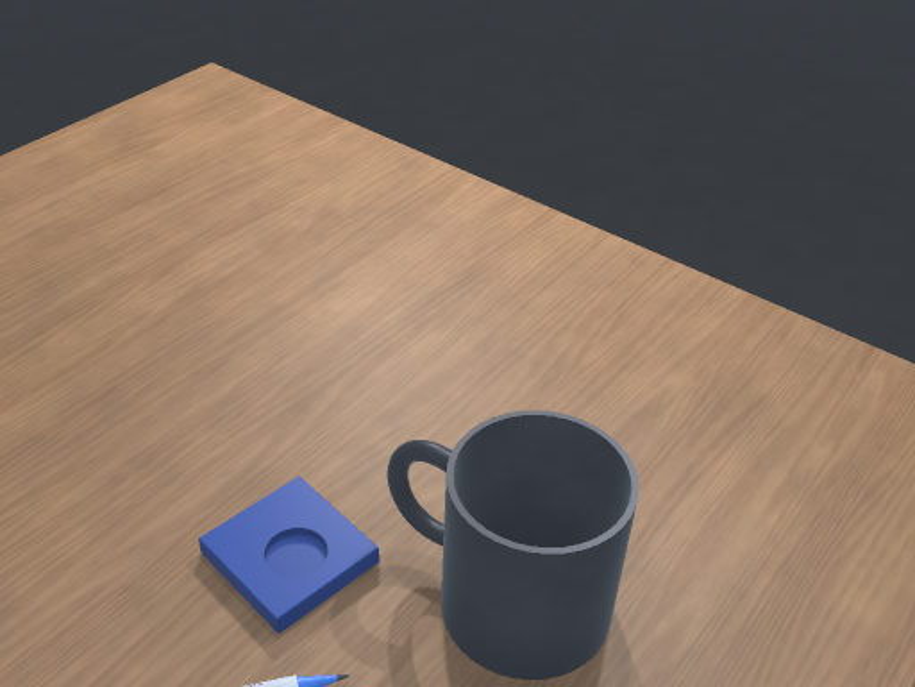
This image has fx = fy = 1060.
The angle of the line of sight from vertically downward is 50°.
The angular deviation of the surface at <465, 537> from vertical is 0°.
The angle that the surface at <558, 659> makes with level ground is 90°.
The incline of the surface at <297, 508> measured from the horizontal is 0°.
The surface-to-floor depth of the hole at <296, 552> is 0.5 centimeters.
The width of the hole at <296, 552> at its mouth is 3.0 centimeters.
